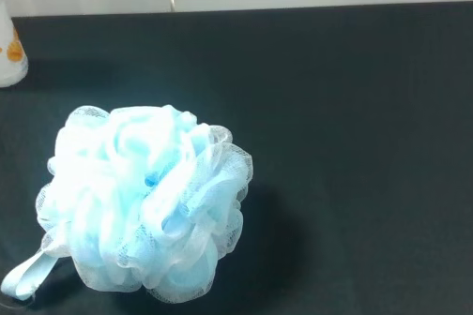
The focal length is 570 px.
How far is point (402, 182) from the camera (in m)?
0.49
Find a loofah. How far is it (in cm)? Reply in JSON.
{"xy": [146, 213], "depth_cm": 36.2}
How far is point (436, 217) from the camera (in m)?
0.47
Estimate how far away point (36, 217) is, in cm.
47.6
